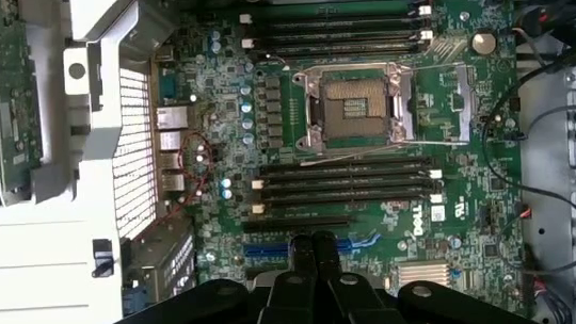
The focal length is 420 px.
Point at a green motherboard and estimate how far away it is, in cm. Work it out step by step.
Pixel: (413, 205)
Edges: (186, 168), (481, 156)
Apparent span = sqrt((481 - 186)**2 + (168 - 156)**2) = 295 px
True span ~ 25.2 cm
Distance from the camera = focal length * true span / apparent span = 420 * 25.2 / 295 = 35.9 cm
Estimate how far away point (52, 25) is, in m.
0.369
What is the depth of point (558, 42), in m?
0.358
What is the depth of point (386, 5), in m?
0.353
